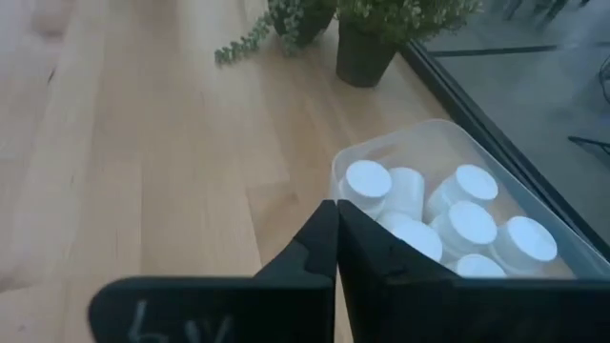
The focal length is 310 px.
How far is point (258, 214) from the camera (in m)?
0.289
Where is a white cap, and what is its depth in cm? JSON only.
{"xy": [414, 232], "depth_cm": 23.4}
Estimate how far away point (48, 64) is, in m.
0.367
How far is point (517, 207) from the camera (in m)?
0.340
